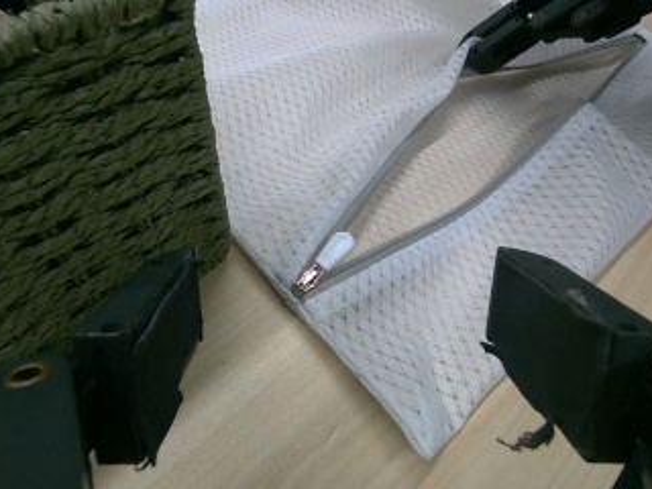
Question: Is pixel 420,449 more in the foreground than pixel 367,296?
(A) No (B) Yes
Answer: B

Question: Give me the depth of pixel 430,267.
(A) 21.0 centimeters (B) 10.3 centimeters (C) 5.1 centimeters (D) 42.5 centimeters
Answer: A

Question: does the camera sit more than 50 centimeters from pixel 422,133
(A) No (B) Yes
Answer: A

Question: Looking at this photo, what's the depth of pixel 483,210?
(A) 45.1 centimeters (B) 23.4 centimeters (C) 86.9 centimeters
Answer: B

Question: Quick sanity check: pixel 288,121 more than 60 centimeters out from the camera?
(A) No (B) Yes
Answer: A

